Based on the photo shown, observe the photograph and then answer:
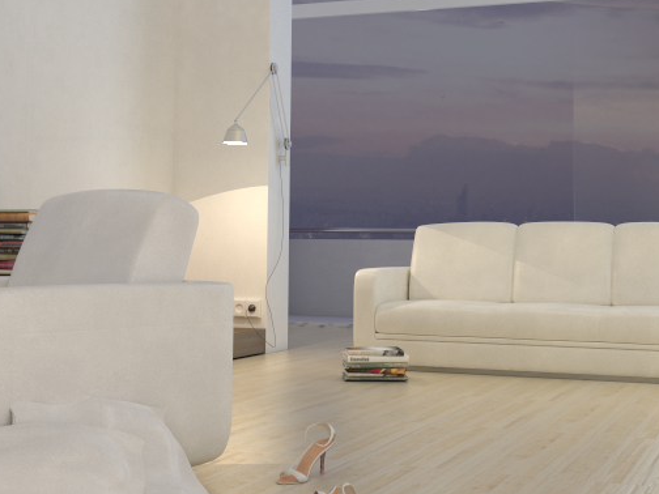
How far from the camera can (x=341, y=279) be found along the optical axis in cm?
1130

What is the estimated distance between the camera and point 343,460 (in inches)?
149

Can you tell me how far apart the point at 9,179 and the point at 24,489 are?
3796 mm

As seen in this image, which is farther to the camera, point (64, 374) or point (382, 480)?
point (382, 480)

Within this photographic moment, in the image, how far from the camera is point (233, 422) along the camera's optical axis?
4.57 m

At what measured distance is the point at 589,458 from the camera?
12.8 ft

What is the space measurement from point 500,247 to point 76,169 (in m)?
2.56

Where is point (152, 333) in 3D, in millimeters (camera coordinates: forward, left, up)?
(3184, 484, -236)

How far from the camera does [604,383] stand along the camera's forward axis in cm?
608

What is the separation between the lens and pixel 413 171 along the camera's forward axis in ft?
48.3

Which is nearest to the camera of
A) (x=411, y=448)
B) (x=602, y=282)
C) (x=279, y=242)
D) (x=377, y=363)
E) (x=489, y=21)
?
(x=411, y=448)

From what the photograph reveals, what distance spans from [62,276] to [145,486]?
834 millimetres

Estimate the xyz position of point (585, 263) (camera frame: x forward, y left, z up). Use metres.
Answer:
(6.79, -1.49, -0.09)

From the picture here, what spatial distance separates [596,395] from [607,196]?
398 cm

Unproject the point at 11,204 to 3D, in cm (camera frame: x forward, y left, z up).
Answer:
(619, 170, 23)

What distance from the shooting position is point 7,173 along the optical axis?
242 inches

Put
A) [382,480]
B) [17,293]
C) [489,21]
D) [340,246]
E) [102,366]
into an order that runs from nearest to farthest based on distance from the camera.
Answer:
1. [17,293]
2. [102,366]
3. [382,480]
4. [340,246]
5. [489,21]

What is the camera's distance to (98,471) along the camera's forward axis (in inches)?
108

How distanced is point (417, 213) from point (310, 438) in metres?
10.6

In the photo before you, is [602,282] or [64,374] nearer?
[64,374]

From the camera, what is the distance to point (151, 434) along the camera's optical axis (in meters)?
3.08

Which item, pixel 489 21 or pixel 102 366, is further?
pixel 489 21

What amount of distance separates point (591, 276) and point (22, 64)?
11.3 feet
